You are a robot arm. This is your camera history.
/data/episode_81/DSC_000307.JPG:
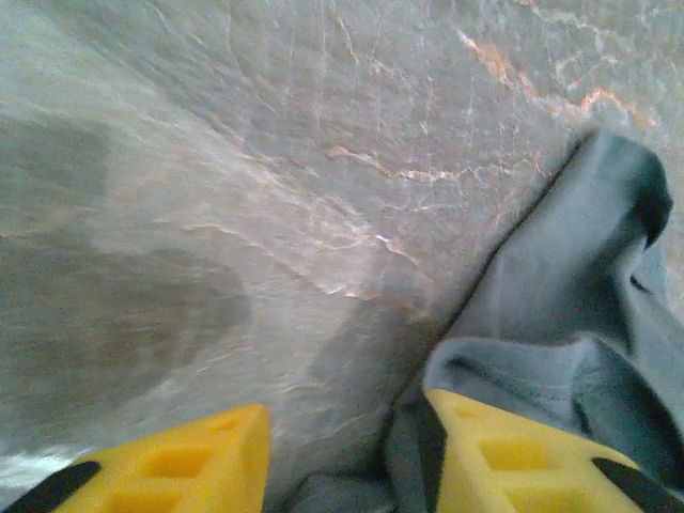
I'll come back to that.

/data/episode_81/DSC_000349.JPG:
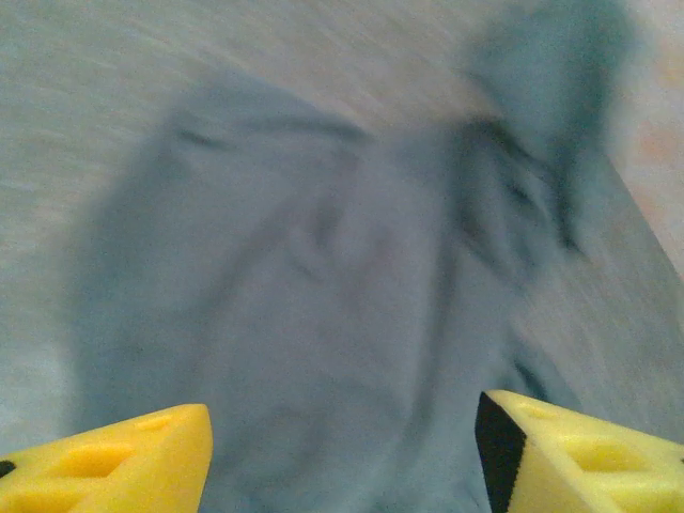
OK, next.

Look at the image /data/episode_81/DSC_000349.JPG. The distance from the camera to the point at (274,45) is 431 millimeters.
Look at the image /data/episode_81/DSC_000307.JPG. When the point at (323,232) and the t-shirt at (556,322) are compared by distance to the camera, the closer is the point at (323,232).
